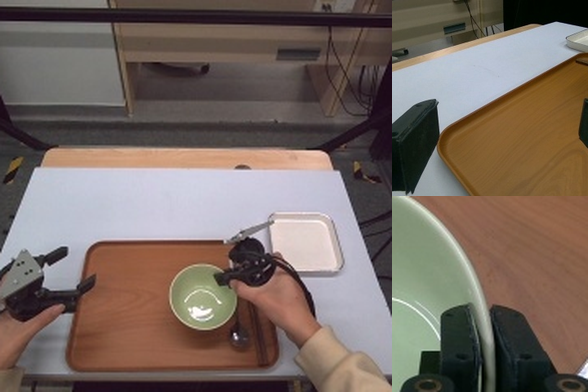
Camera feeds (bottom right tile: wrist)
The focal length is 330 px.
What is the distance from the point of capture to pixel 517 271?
0.158 m

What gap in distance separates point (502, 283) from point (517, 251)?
17 millimetres

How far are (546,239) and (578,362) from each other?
5.9cm

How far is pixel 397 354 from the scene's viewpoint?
0.453ft

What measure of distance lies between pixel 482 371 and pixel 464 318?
1.6 cm

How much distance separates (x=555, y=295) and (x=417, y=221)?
0.085 metres

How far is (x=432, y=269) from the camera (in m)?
0.099

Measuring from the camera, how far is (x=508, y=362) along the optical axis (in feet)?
0.245

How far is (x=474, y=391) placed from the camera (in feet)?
0.235

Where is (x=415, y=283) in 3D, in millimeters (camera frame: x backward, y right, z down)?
(-119, -27, -4)

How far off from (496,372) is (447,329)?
1.6 cm

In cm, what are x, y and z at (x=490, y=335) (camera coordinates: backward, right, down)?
(-8.2, 0.0, 1.0)

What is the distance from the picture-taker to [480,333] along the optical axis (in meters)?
0.083

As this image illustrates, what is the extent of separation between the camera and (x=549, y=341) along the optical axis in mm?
146

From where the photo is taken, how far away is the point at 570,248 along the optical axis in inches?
6.25

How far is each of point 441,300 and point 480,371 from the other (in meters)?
0.041

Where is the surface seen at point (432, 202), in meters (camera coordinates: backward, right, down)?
(-0.177, -0.031, -0.049)

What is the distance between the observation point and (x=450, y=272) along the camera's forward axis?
0.092 metres
